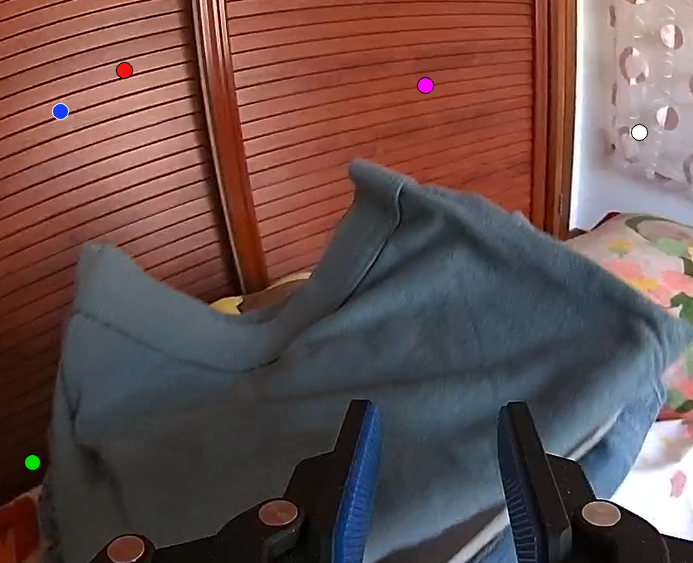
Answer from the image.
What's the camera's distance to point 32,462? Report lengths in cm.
66.5 centimetres.

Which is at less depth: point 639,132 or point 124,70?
Point 124,70.

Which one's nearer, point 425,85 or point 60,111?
Point 60,111.

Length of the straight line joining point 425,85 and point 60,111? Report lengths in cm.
62.4 centimetres.

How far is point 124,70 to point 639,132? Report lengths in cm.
186.2 centimetres.

